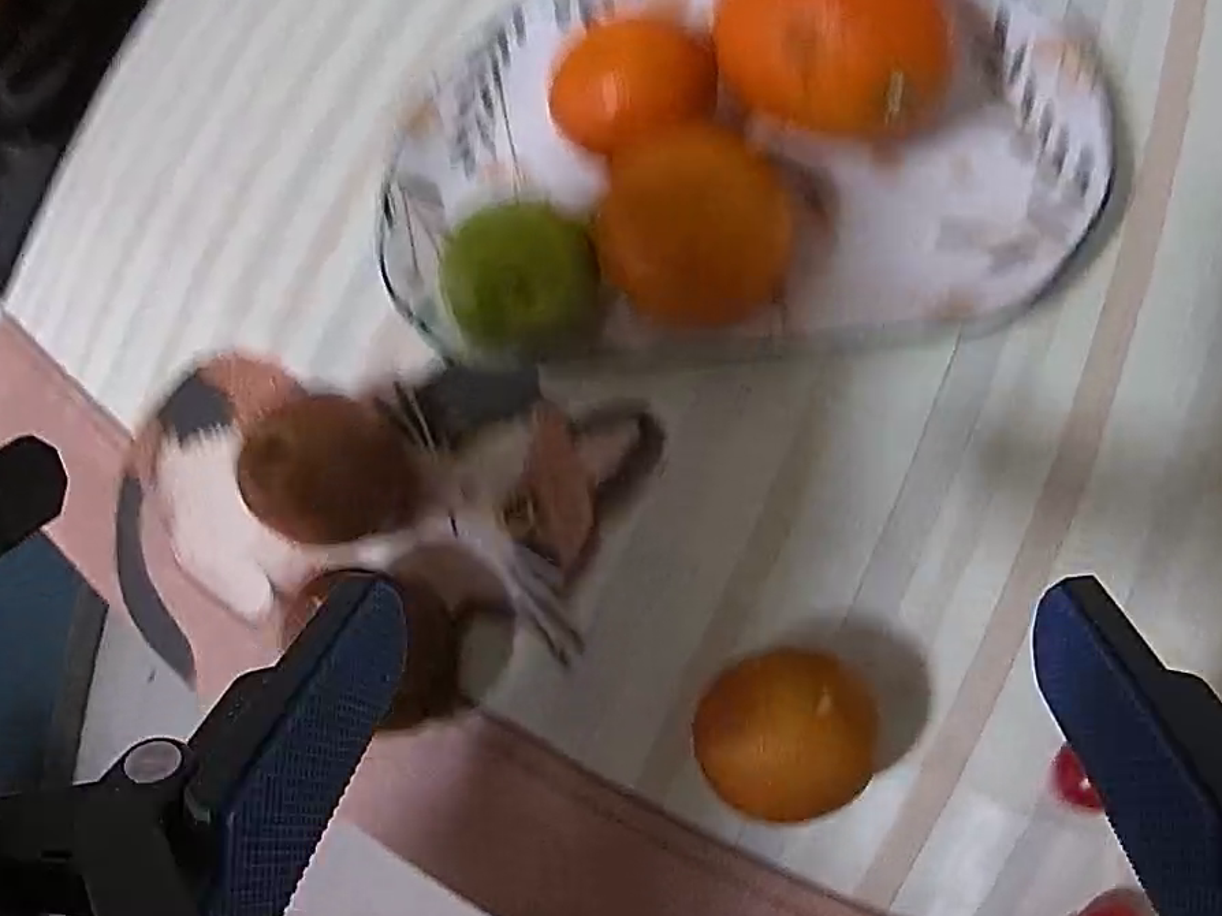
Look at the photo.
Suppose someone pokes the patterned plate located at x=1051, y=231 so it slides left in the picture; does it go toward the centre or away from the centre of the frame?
toward the centre
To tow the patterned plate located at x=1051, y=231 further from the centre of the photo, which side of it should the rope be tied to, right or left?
right
